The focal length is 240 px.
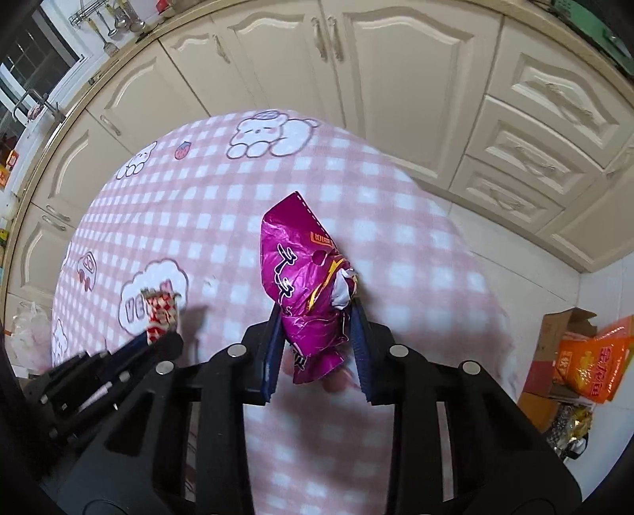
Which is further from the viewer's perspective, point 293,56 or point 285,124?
point 293,56

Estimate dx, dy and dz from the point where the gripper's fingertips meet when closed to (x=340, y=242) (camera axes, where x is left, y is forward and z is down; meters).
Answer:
(-0.012, 0.016, -0.038)

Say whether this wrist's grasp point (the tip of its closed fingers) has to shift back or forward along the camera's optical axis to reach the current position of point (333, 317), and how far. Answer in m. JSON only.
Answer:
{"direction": "back", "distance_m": 0.024}

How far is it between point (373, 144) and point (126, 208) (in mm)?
784

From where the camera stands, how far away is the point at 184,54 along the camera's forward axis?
672 millimetres

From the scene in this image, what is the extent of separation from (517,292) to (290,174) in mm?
968

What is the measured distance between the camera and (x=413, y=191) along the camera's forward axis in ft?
0.50

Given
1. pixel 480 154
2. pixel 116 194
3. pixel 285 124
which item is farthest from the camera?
pixel 480 154

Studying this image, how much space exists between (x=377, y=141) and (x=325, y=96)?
23.6 cm

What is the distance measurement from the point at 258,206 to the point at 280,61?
2.302ft

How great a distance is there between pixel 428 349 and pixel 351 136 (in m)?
0.16

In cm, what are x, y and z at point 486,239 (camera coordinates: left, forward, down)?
(-64.8, 78.8, -1.6)

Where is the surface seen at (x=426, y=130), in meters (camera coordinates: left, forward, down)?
(-0.317, 0.614, -0.332)

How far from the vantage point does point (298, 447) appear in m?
0.11

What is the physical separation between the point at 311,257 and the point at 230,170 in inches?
4.94

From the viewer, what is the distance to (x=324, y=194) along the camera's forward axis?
0.520 ft

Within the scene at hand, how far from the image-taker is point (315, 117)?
0.81 metres

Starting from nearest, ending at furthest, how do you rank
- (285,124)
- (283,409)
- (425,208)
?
(283,409)
(425,208)
(285,124)

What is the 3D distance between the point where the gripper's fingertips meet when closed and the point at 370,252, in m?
0.04

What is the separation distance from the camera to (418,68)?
436 mm

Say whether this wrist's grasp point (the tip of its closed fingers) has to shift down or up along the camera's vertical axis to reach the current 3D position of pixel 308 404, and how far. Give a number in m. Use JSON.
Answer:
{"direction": "down", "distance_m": 0.054}

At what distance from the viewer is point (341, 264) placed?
10.7cm

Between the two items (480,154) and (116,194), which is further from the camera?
(480,154)

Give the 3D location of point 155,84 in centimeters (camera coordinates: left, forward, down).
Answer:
(72.6, 73.0, -70.9)

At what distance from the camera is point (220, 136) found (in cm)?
20.7

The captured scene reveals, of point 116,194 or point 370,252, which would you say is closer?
point 370,252

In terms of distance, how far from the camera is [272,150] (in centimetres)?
18.3
